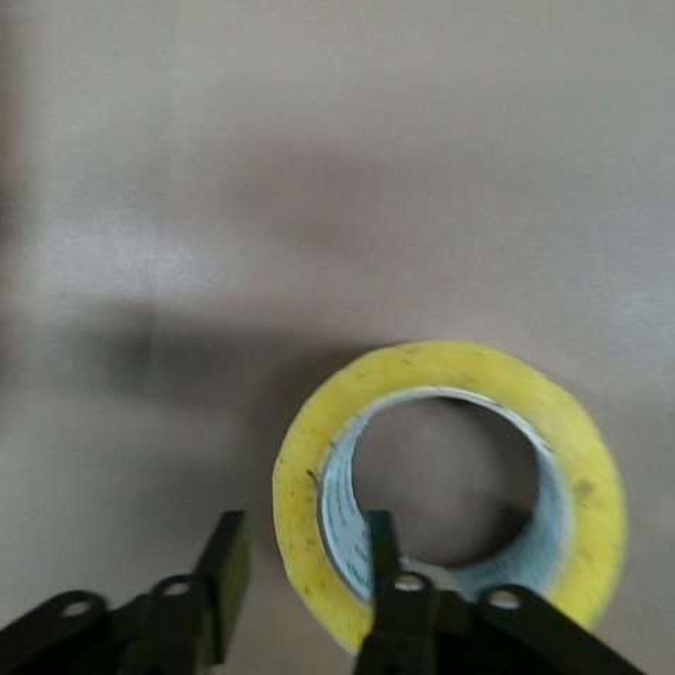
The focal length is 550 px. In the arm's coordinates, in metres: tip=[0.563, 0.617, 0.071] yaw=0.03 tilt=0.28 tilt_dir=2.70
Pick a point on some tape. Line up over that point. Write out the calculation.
Tape: at (566, 556)
Where the gripper would land: (330, 510)
Error right in the image: about 0.077 m
Error up in the image: about -0.010 m
Image right, in the arm's axes = (cos(yaw), sin(yaw)) = (cos(0.03), sin(0.03)) = (1.000, 0.030)
Image up, in the arm's axes = (-sin(yaw), cos(yaw)) = (-0.030, 1.000)
Move = error right * image right + error up * image up = 0.077 * (1.000, 0.030) + (-0.010) * (-0.030, 1.000) = (0.077, -0.008) m
Target = tip + move = (0.563, 0.617) + (0.077, -0.008) = (0.640, 0.609) m
Length of the move = sqrt(0.077^2 + (-0.008)^2) = 0.077 m
Already lined up (within 0.02 m)? 0.077 >= 0.02, so no
